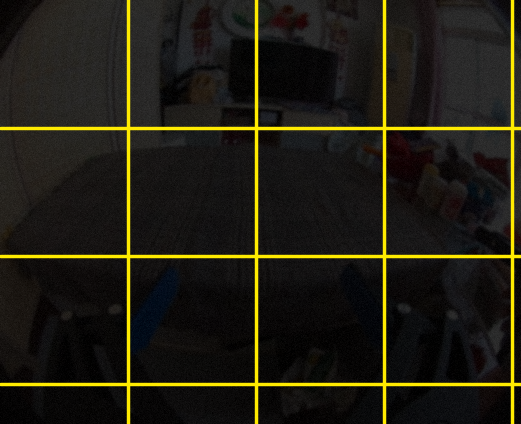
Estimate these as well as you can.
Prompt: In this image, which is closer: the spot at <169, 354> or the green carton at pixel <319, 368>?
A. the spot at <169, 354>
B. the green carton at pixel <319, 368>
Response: B.

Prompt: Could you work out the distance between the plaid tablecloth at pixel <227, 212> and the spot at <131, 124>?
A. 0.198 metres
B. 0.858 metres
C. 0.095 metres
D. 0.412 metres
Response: B.

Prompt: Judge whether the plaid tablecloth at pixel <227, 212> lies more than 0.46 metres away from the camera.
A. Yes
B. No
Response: B.

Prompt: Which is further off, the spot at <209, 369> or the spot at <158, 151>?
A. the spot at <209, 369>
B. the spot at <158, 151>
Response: B.

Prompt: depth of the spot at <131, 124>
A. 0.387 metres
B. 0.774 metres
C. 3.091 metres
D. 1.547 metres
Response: B.

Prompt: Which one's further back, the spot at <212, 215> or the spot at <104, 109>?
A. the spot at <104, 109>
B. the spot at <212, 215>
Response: A.

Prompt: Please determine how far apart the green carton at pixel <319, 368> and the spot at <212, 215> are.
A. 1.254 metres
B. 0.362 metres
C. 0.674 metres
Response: B.

